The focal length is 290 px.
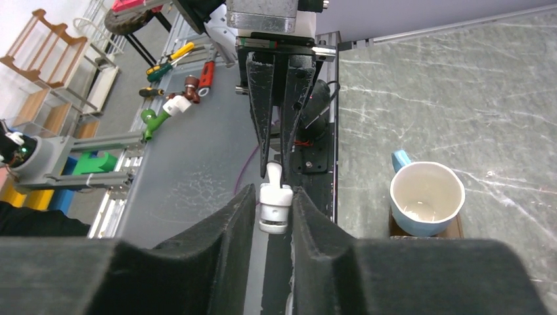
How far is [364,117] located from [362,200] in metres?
0.180

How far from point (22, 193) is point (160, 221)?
54.1 centimetres

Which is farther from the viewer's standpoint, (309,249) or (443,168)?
(443,168)

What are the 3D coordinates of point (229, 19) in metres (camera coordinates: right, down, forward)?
(-0.032, -0.081, 0.169)

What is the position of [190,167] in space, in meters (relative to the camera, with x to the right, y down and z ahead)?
(-0.220, 0.026, 0.674)

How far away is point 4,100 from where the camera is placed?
6.240 ft

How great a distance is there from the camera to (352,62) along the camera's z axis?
2.204 ft

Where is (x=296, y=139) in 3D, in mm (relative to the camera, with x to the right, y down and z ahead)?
(27, -35, 595)

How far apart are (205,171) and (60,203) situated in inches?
74.55

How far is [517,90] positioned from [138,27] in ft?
4.678

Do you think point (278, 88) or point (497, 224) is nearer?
point (278, 88)

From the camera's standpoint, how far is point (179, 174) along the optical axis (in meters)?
0.675

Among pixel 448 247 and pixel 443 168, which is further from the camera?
pixel 443 168

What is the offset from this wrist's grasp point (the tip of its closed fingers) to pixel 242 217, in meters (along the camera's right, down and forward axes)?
(-0.009, 0.004, -0.044)

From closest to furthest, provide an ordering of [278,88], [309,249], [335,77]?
1. [309,249]
2. [278,88]
3. [335,77]

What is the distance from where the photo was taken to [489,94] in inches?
20.79

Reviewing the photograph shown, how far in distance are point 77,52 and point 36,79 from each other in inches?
14.04

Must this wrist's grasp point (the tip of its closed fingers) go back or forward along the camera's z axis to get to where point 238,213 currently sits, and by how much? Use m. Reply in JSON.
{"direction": "back", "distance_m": 0.047}

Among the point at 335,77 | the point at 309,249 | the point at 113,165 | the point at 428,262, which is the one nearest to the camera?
the point at 428,262

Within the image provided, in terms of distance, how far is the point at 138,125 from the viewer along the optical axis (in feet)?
2.628

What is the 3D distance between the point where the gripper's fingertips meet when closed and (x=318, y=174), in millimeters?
416

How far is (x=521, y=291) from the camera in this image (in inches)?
1.18

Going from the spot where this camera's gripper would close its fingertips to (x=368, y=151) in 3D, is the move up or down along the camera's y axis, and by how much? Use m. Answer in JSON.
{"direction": "up", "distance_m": 0.027}

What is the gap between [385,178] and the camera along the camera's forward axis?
20.31 inches

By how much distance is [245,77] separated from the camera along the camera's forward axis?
251 millimetres

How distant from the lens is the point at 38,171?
2.551ft

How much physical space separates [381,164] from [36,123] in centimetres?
244.9
